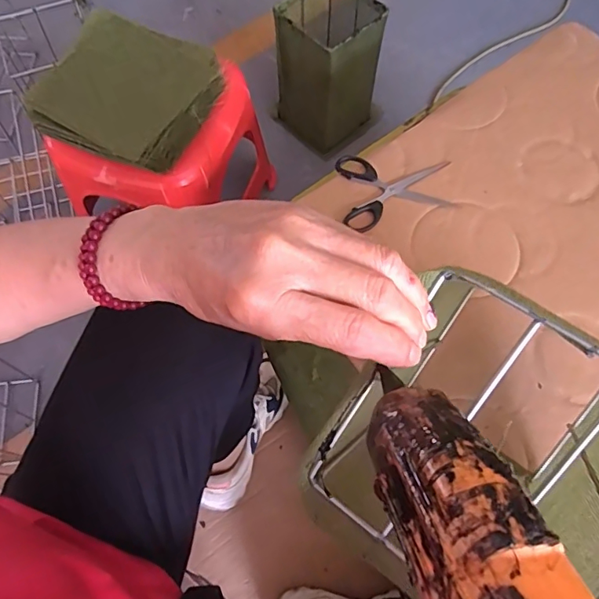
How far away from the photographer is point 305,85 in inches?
37.57

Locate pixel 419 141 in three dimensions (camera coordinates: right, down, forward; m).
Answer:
(0.147, -0.192, 0.614)

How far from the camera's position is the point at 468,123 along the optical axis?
2.058 ft

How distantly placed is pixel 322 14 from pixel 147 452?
0.83 meters

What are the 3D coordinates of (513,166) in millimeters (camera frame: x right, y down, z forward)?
(257, -158, 601)

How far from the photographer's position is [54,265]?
28.0cm

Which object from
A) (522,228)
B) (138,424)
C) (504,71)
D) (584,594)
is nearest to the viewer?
(584,594)

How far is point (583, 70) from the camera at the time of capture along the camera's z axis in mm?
661

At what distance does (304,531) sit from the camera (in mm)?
729

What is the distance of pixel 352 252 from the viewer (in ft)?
0.69

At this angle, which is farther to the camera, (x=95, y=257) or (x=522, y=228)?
(x=522, y=228)

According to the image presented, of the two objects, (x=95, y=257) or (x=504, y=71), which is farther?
(x=504, y=71)

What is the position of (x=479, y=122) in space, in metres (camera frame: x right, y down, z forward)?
(0.225, -0.221, 0.629)

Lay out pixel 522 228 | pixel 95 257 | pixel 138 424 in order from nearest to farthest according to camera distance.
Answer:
pixel 95 257, pixel 138 424, pixel 522 228

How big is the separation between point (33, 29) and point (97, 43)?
575 millimetres

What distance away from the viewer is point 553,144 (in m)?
0.62

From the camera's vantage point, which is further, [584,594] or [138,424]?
[138,424]

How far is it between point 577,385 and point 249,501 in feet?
1.66

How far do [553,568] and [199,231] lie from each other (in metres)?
0.19

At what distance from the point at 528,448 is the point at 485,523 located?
0.37 meters

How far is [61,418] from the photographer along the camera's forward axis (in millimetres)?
442

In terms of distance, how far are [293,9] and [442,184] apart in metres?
0.50

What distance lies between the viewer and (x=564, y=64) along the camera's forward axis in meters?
0.67
